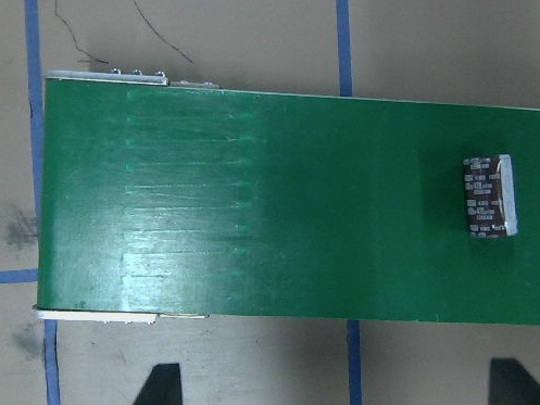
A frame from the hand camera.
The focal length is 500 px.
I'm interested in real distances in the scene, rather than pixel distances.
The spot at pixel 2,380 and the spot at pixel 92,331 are 8 centimetres apart.
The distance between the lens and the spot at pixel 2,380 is 41 centimetres.
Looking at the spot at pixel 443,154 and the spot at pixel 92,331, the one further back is the spot at pixel 92,331.
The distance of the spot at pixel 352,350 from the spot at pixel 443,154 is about 18 centimetres.
